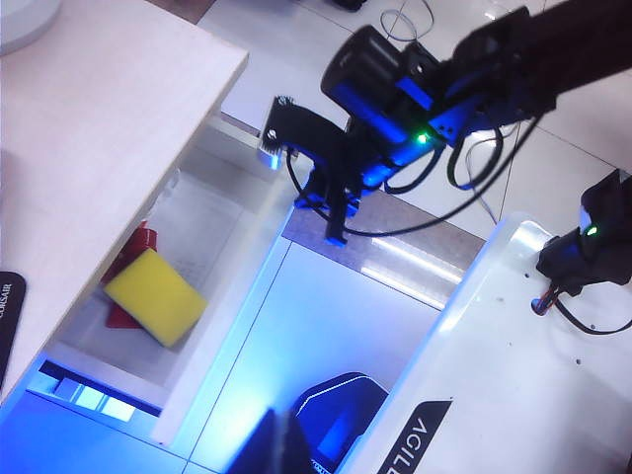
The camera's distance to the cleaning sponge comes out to 514 millimetres.
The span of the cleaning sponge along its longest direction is 99 millimetres.
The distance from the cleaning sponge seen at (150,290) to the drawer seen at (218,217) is 155 millimetres.
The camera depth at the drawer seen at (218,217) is 631 millimetres.
